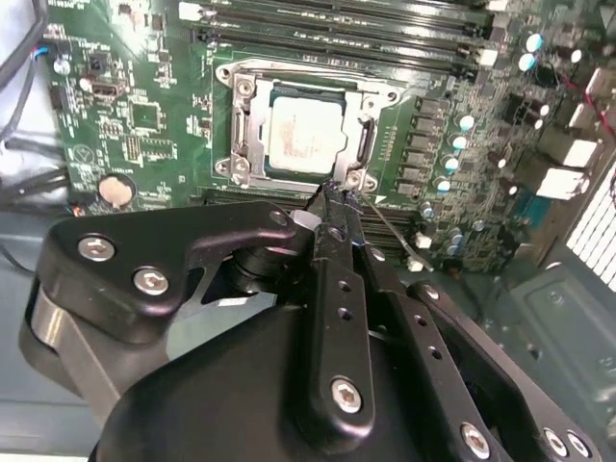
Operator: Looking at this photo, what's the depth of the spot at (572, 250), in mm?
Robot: 222 millimetres
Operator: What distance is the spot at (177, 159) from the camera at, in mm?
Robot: 235 millimetres
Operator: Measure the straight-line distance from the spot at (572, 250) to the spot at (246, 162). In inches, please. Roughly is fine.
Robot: 8 inches
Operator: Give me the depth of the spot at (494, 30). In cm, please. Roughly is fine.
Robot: 18 centimetres
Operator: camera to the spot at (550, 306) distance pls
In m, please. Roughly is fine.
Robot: 0.21 metres
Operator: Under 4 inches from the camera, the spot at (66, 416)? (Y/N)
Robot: N
